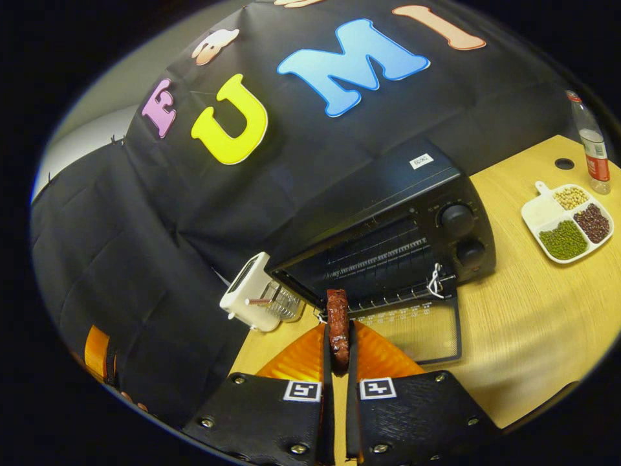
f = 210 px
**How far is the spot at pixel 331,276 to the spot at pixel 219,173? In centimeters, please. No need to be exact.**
Just about 56 centimeters.

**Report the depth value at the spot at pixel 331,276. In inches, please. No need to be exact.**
Around 16 inches.

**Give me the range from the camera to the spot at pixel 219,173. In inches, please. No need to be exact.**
The spot at pixel 219,173 sits about 26 inches away.

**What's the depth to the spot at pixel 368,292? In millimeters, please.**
Around 320 millimeters.

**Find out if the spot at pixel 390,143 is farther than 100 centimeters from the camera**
Nope

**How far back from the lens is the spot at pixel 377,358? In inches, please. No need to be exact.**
Close to 3 inches.

